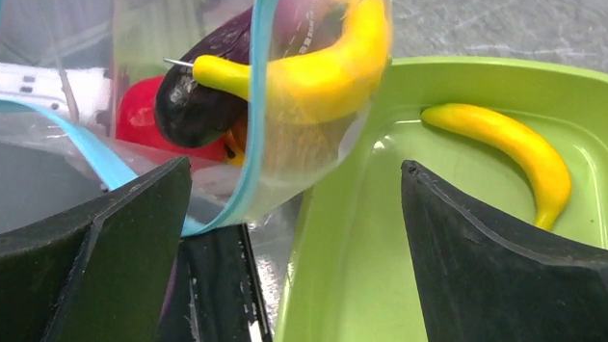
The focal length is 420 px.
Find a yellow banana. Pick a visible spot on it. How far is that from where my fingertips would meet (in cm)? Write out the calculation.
Where the fingertips would meet: at (293, 169), depth ≈ 14.9 cm
Yellow banana: at (476, 122), depth ≈ 40.8 cm
Forward = object depth − fingertip depth = 40.8 − 14.9 = 25.9 cm
Right of the fingertips ≈ 16.9 cm
Down from the fingertips ≈ -1.3 cm
Distance = √(forward² + right² + down²) = √(25.9² + 16.9² + (-1.3)²) = 31.0 cm
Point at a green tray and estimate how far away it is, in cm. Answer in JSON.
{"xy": [351, 306], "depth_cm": 39.0}
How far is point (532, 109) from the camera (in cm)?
41.2
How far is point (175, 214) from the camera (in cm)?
13.3
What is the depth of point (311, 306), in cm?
36.4
